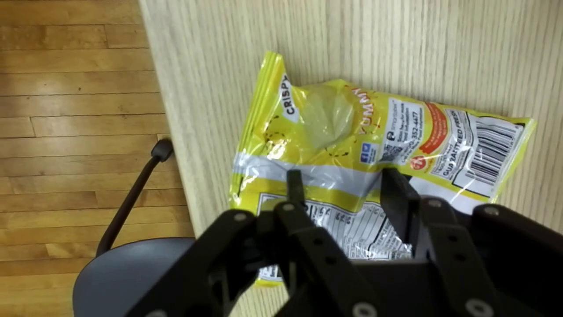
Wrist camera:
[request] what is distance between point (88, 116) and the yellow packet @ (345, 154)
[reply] Approximately 0.933 meters.
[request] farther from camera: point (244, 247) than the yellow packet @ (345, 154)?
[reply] No.
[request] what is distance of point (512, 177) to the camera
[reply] Approximately 0.208 meters.
